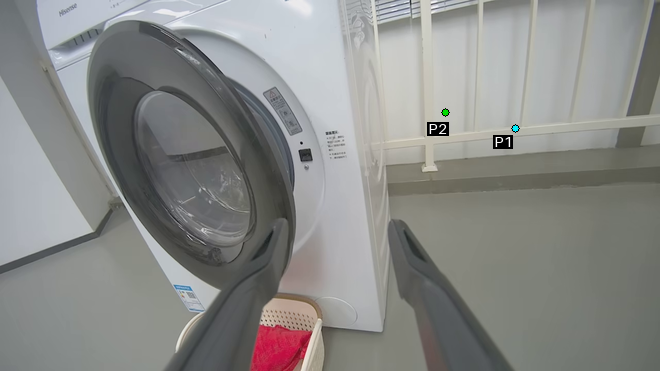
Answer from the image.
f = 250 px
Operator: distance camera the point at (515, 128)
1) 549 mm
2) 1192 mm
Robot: 2) 1192 mm
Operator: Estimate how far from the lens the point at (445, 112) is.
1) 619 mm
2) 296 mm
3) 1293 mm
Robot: 3) 1293 mm
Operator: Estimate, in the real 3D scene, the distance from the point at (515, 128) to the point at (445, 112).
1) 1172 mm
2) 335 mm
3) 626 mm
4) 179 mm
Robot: 2) 335 mm
